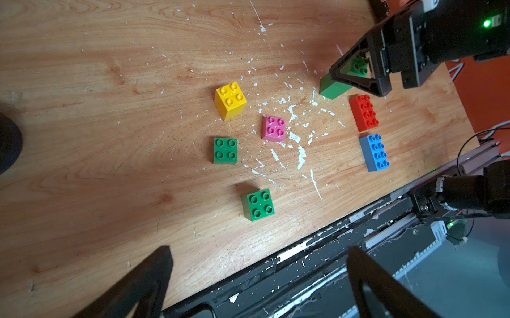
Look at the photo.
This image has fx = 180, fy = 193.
[request] Judging by the image, how wide do you think the pink cube at (273, 127) is? Answer in a sentence.
[reply] I'd say 35 millimetres.
[request] To grasp the blue brick at (372, 147), what opening width is needed? Tell me briefly.
[reply] Around 35 millimetres, I'd say.
[request] What depth would a depth sensor at the camera report for the yellow cube at (229, 97)? Tell me briefly.
[reply] About 238 millimetres from the camera.
[request] Based on this photo, what's the distance between the yellow cube at (229, 97) and the pink cube at (273, 127)? Answer in a sentence.
[reply] That's roughly 79 millimetres.
